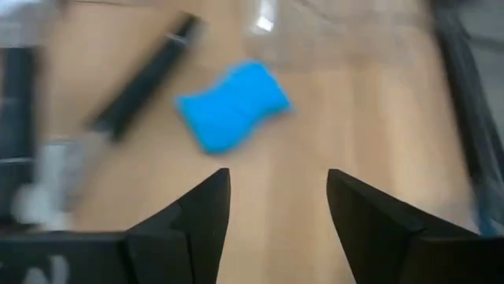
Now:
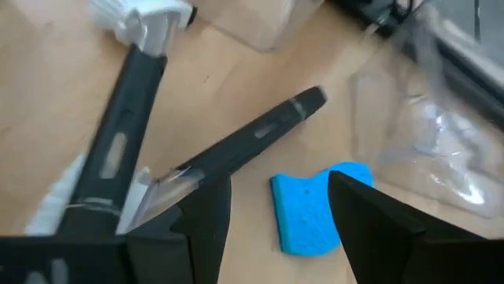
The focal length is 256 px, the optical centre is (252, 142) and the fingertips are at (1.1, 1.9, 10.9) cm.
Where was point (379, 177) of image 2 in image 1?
[278, 66]
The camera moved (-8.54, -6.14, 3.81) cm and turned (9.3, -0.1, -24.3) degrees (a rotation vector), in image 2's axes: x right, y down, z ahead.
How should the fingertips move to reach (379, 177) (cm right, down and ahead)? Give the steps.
Match in image 1: (278, 66)
Lens distortion: small
Corrected for the turn = (278, 66) rotated by (-9.3, 0.1, 24.3) degrees = (297, 125)
Disparity in x = 297 - 379 = -82 px
Pixels from centre = 297 - 252 = 45 px
Depth = (focal length * move right - pixels from centre * move ahead) / disparity = (256 * (-8.54) - 45 * 3.81) / (-82) = (-2186.24 - 171.45) / (-82) = -2357.69 / (-82) = 28.8 cm
Right of the camera: about 14.5 cm
Down from the camera: about 3.9 cm
From the fingertips = (right, down, depth) - fingertips = (14.5, 3.9, 28.8) - (1.1, 1.9, 10.9) = (13.4, 2.0, 17.9) cm
Is that point where the fingertips would close? no
